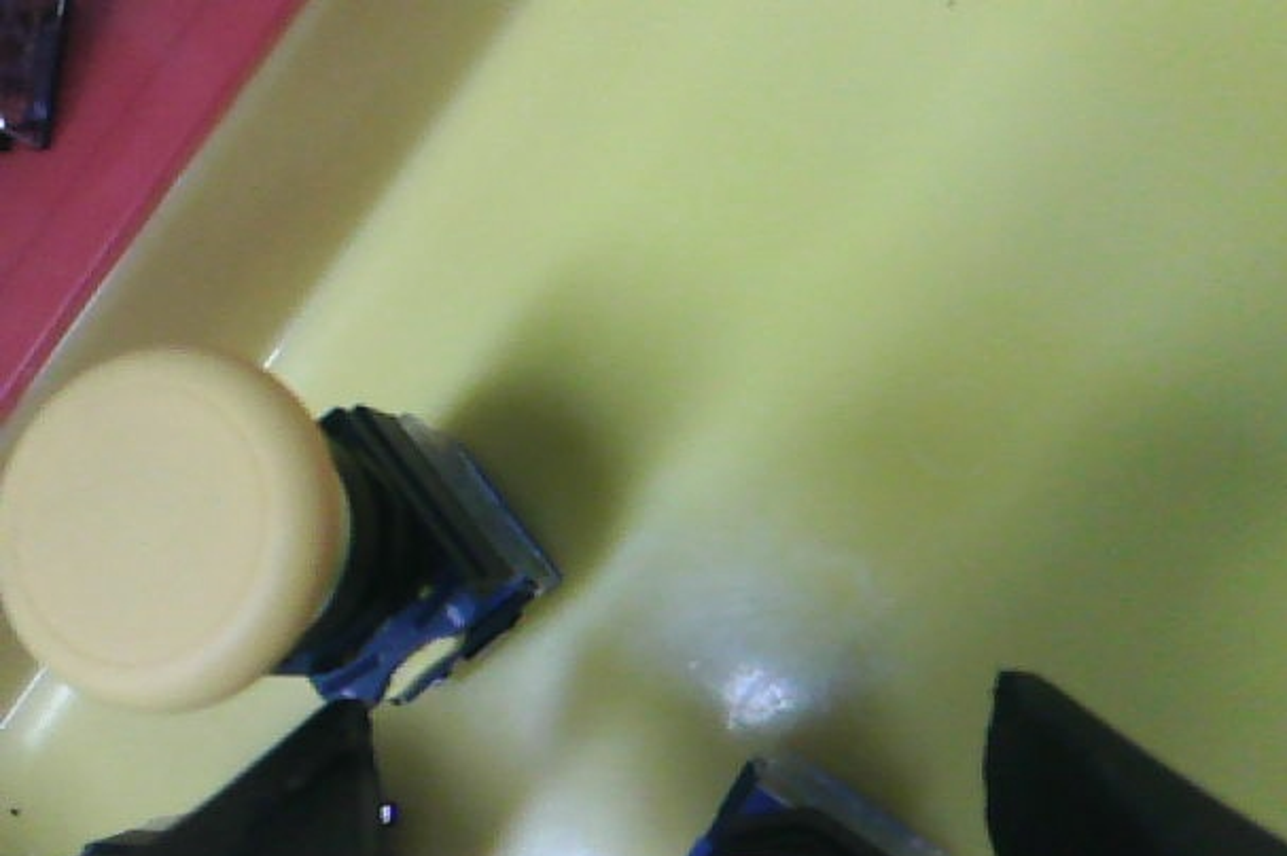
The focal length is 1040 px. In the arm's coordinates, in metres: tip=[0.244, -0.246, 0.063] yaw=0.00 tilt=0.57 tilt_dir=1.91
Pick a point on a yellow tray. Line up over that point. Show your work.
Yellow tray: at (912, 278)
Where the gripper would land: (763, 741)
Offset right in the picture ≈ 0.027 m
Offset up in the picture ≈ 0.074 m
Picture right, in the arm's axes = (cos(yaw), sin(yaw)) = (cos(0.00), sin(0.00)) = (1.000, 0.000)
Picture up, in the arm's axes = (-sin(yaw), cos(yaw)) = (0.000, 1.000)
Move = offset right * picture right + offset up * picture up = 0.027 * (1.000, 0.000) + 0.074 * (0.000, 1.000) = (0.027, 0.074) m
New position = tip + move = (0.244, -0.246) + (0.027, 0.074) = (0.271, -0.172) m
Distance to move = sqrt(0.027^2 + 0.074^2) = 0.079 m
Already lined up (within 0.02 m)? 0.079 >= 0.02, so no
